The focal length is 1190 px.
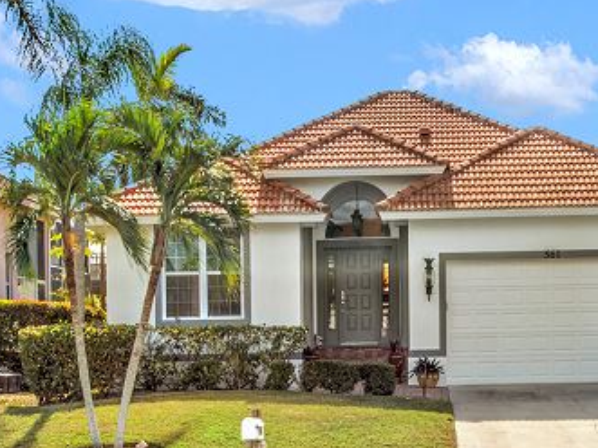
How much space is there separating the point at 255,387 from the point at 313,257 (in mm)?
3607

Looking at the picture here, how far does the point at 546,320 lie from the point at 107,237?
8.34 m

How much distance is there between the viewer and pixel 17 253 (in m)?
15.8

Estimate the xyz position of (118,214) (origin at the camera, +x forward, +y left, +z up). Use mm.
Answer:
(15203, 2279, 126)

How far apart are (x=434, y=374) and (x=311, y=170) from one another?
4946 millimetres

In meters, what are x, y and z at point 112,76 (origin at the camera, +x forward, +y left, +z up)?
(30.77, 4.75, 3.77)

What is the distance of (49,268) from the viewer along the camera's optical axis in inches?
1385

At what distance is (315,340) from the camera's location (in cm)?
2256

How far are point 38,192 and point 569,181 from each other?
10.8 meters

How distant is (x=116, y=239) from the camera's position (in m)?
22.2

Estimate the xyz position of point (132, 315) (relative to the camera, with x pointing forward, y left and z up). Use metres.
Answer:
(22.06, 3.04, -1.68)

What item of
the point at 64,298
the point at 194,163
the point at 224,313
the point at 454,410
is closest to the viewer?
the point at 194,163

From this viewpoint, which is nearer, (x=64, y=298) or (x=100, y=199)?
(x=100, y=199)

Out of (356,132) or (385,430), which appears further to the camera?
(356,132)

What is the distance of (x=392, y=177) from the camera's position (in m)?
23.1

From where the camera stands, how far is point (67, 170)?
14.6 meters

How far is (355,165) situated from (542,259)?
4.11 m

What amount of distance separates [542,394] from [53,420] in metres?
8.08

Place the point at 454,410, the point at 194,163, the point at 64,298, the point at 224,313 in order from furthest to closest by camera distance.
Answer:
the point at 64,298 > the point at 224,313 > the point at 454,410 > the point at 194,163

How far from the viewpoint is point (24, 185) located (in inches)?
596

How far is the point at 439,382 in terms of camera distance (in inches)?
838

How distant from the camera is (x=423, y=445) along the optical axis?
15134 mm

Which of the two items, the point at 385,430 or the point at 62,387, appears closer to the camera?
the point at 385,430
